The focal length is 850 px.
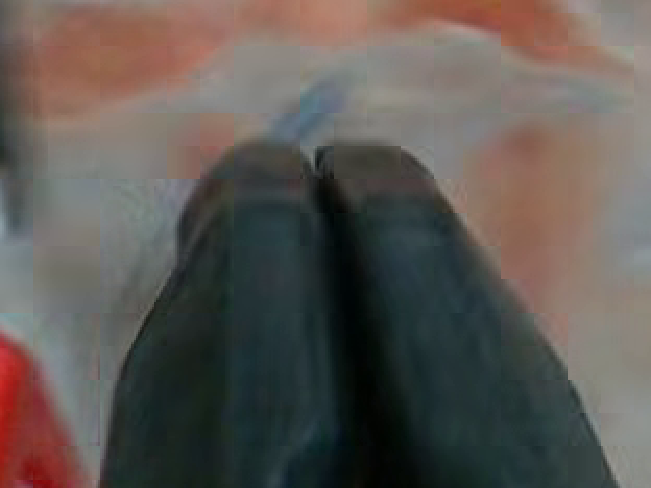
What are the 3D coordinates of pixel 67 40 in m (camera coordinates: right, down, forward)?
(-0.053, -0.041, 0.166)

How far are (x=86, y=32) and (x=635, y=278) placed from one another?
15.7 cm

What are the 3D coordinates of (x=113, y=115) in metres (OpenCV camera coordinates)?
(-0.046, -0.028, 0.179)

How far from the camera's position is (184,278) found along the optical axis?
6.7 cm

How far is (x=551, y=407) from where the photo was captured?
0.064 meters

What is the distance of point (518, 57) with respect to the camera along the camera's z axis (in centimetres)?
18.8

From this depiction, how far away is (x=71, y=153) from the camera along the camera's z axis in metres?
0.183

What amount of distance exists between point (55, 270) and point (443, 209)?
149 mm

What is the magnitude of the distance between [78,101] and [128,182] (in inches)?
0.93

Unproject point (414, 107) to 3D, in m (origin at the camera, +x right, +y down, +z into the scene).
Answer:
(0.020, -0.031, 0.191)

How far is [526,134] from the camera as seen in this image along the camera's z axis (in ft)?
0.660

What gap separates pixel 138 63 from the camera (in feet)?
0.565

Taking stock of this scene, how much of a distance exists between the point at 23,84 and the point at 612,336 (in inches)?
6.84

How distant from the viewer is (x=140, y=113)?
7.08 inches

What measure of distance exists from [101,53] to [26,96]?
1.9 cm

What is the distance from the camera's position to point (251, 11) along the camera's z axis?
16.9 cm

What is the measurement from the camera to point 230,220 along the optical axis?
6.9 cm

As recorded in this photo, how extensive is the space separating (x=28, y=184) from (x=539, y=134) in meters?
0.118
